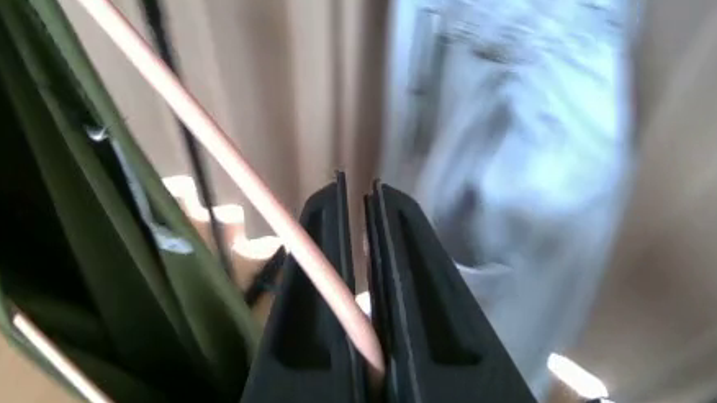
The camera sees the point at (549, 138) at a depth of 0.297 m.
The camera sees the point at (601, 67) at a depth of 0.263 m.
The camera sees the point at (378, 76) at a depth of 0.702 m.
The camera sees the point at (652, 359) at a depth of 0.943 m.
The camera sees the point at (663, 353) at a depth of 0.912 m.
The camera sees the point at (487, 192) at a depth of 0.355 m.
